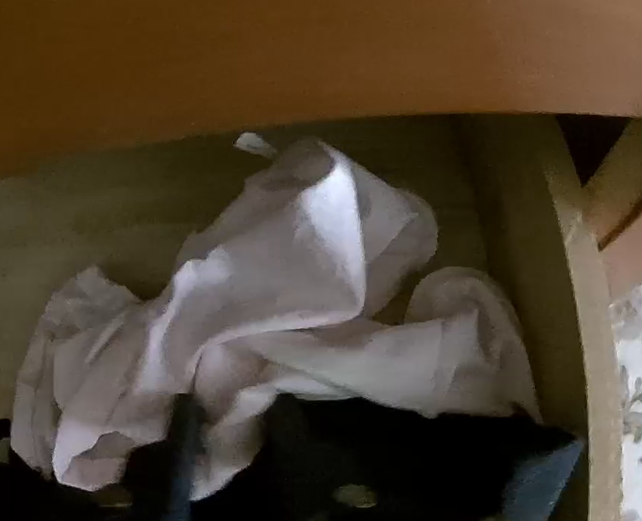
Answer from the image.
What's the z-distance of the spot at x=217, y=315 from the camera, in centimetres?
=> Close to 12.2 centimetres.
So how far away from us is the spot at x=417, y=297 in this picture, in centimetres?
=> Around 13.7 centimetres.
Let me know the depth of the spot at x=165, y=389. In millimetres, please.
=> About 115 millimetres.
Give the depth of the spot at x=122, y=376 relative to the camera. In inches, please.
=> Around 4.6 inches.
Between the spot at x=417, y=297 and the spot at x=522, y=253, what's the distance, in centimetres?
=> roughly 3.6 centimetres
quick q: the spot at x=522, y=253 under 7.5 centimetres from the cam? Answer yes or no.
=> No.
